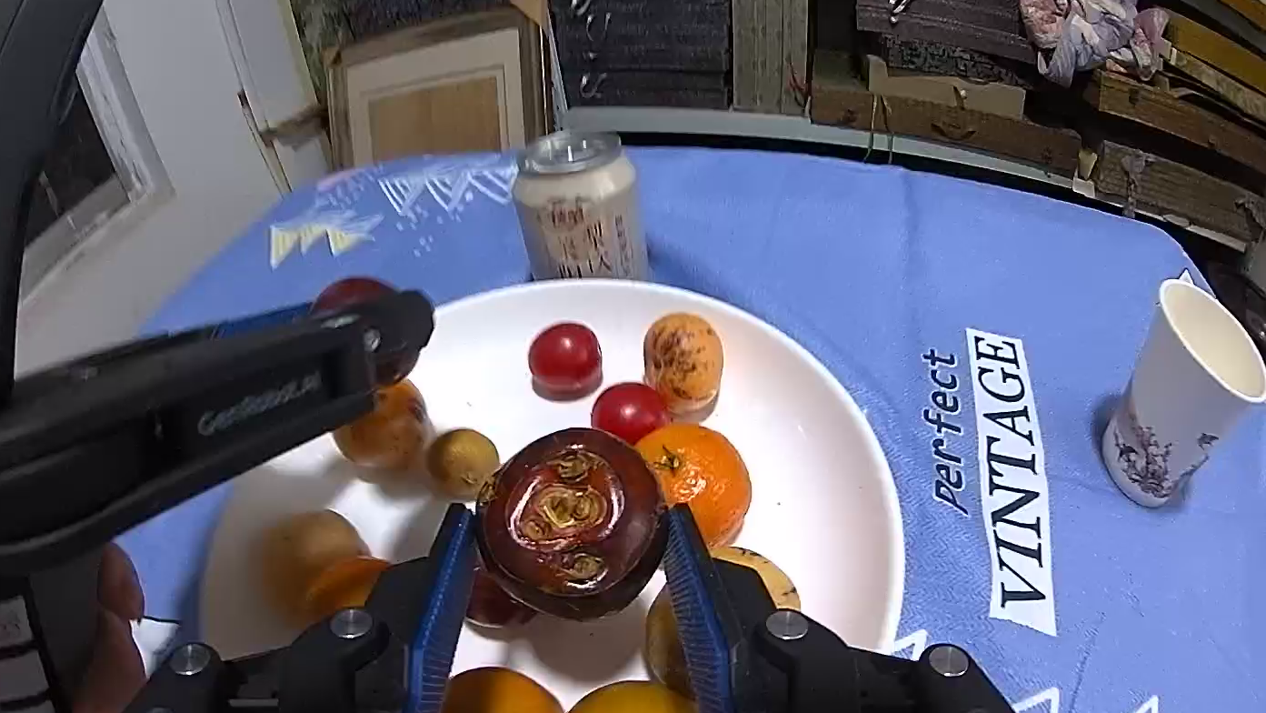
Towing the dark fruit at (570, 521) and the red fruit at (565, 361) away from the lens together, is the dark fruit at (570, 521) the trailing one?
Yes.
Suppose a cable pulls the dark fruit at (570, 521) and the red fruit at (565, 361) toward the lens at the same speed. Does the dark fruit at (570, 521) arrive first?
Yes.
